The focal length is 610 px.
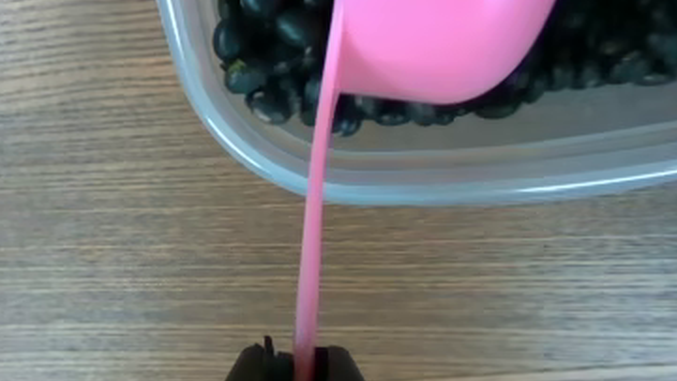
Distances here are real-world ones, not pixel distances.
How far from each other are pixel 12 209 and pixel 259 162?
12.9 centimetres

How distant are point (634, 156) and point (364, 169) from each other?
58 millimetres

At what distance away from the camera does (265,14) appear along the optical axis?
0.126 m

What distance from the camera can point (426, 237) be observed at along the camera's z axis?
21.7cm

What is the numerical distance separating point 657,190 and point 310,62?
0.143 m

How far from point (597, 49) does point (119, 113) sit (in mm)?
146

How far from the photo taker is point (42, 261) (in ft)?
0.715

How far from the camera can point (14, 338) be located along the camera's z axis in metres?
0.230

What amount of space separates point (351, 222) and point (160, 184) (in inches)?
2.67

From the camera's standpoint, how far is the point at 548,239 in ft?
0.718

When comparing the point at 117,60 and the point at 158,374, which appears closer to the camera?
the point at 117,60

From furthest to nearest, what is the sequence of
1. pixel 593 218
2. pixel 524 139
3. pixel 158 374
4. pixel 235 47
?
pixel 158 374
pixel 593 218
pixel 524 139
pixel 235 47

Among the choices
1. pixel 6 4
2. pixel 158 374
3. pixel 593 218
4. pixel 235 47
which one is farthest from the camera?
pixel 158 374

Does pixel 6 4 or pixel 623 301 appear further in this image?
pixel 623 301

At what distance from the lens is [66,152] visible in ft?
0.667

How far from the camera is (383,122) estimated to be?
14.7 centimetres

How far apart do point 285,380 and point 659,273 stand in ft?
0.606

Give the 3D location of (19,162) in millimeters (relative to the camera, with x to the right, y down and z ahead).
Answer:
(-111, -10, 204)

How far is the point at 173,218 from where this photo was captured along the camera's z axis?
8.38 inches

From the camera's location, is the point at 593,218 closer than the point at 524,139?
No

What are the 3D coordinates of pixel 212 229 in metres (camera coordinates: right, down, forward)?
(-0.045, 0.014, 0.215)

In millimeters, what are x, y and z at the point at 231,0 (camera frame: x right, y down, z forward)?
(-23, -40, 125)

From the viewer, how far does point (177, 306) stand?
0.226 metres
